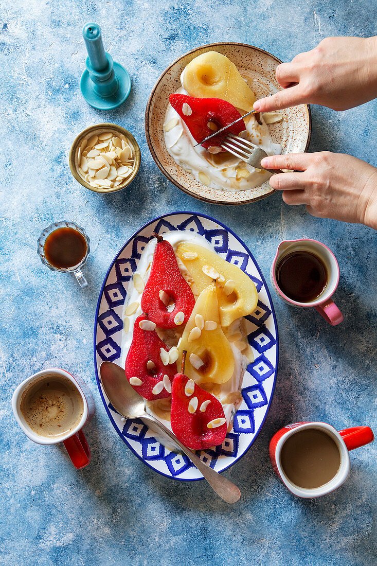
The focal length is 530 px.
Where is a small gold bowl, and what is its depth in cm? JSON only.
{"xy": [99, 131], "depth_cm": 70.9}
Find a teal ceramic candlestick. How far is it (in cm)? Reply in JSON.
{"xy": [102, 74], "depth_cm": 69.7}
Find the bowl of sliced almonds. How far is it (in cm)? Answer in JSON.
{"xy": [105, 158], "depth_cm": 70.1}
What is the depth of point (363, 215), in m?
0.616
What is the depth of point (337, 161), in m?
0.619
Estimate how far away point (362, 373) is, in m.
0.724
